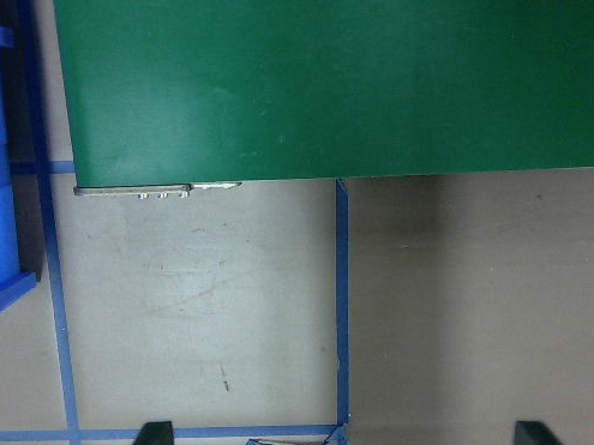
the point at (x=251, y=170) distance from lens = 0.377 m
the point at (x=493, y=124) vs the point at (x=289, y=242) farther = the point at (x=289, y=242)
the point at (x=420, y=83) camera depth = 0.365 m
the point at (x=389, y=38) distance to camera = 0.360 m
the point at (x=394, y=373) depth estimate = 0.484 m
